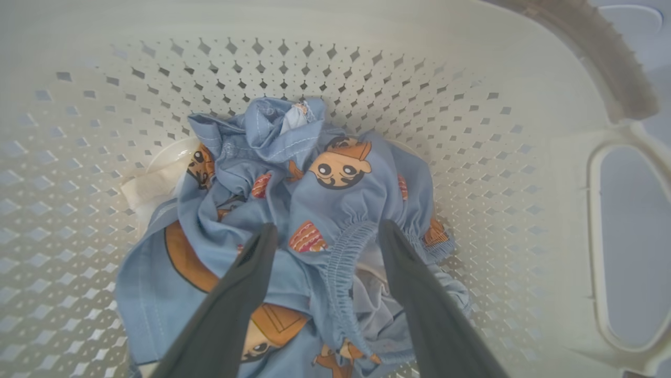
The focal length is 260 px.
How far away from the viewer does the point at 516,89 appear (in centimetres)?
13.2

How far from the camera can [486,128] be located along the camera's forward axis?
15.7 centimetres

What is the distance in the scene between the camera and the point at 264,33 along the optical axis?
0.385 feet

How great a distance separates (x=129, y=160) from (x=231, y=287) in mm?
136

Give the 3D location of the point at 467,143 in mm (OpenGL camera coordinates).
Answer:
(89, 27, -171)

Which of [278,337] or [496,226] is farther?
[496,226]

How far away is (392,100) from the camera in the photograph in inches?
6.57

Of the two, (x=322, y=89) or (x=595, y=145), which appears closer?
(x=595, y=145)

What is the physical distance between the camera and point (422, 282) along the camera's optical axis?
7.1cm

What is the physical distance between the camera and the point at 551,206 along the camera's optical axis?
5.42 inches

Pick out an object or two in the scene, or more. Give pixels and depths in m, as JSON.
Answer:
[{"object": "clothes", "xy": [335, 173], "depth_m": 0.156}, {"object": "cream perforated basket", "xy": [472, 105], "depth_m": 0.153}]

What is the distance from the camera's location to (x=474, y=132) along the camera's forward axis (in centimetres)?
16.4

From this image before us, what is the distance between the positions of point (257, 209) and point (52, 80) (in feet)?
0.348

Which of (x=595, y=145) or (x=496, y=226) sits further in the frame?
(x=496, y=226)

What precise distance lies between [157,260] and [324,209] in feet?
0.306

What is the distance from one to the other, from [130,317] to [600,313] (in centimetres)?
22.8

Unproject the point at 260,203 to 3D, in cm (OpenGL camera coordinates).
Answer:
(-4.3, -1.2, -15.4)

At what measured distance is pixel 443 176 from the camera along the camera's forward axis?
197 mm
